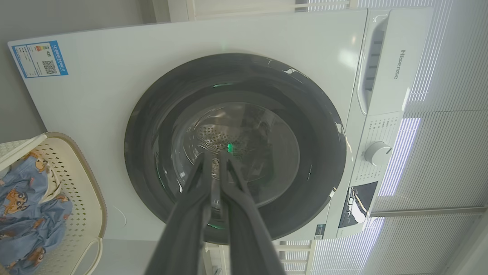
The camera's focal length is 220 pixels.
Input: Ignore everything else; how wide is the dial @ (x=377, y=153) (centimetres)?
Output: 5.3 centimetres
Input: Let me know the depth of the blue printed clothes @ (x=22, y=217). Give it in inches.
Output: 16.0 inches
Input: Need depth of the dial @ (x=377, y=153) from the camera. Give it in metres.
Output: 0.497 metres
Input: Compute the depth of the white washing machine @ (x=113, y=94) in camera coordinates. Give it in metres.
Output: 0.472 metres
